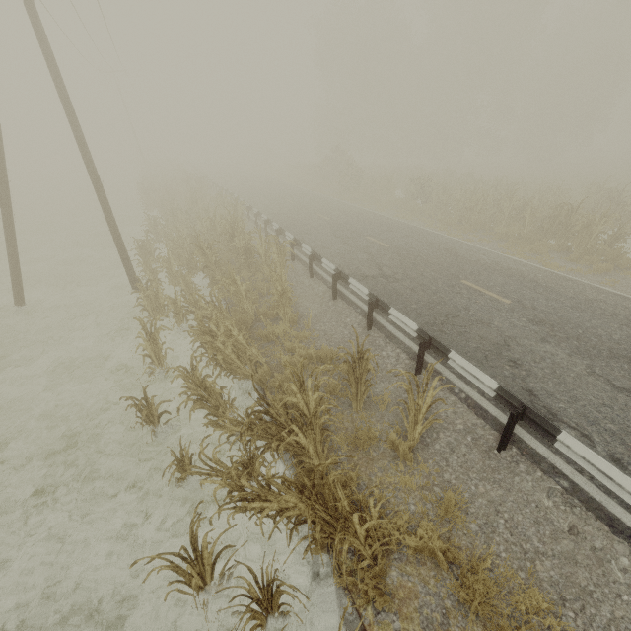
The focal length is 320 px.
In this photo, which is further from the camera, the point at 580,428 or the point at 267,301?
the point at 267,301

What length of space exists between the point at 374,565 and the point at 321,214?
18.1 m

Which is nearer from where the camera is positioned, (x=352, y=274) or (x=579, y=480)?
(x=579, y=480)

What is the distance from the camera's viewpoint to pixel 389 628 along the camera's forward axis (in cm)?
347

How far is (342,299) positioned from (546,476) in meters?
6.57

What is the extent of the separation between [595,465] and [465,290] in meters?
6.39

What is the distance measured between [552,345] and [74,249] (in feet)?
73.2

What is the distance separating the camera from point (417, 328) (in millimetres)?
6891

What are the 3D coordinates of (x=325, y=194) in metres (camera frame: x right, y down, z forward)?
(0.89, -10.42, 27.22)

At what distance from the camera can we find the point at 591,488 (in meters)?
4.47

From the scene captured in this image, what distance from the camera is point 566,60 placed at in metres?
33.0

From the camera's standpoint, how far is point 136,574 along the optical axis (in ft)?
15.0

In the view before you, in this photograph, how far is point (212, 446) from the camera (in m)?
6.42

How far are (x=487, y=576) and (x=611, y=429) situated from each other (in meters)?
3.53

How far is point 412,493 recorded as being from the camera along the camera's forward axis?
466 cm

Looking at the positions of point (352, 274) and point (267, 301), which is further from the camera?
point (352, 274)

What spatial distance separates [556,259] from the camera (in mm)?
12477

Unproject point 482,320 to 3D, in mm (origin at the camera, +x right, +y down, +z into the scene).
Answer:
(4349, 141, 8211)

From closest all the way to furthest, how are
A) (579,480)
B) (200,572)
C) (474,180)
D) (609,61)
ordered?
(200,572) → (579,480) → (474,180) → (609,61)

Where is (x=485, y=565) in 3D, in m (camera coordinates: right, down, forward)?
(1.94, 2.86, 3.61)

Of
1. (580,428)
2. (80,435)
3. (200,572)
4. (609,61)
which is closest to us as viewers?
(200,572)

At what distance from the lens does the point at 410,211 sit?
20.7 metres
